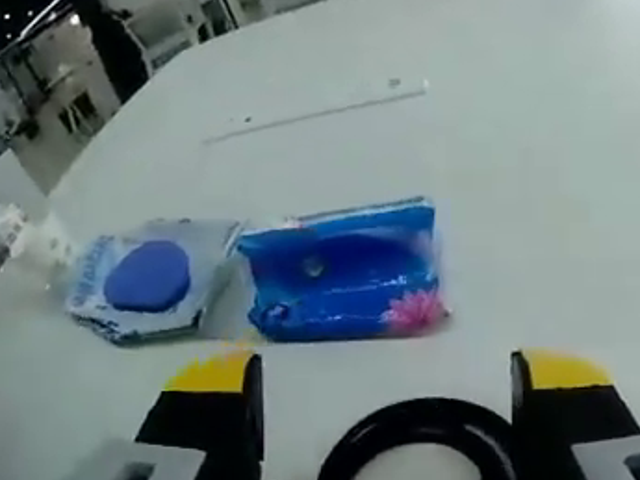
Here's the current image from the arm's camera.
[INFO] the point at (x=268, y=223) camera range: 0.338 m.
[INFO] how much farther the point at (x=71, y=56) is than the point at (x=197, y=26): 1.268 m.
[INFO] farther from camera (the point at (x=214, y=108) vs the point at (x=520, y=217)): The point at (x=214, y=108).
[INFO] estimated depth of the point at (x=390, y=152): 0.339 m.
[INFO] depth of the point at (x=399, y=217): 0.224 m.
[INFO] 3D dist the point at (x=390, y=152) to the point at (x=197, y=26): 3.104 m.
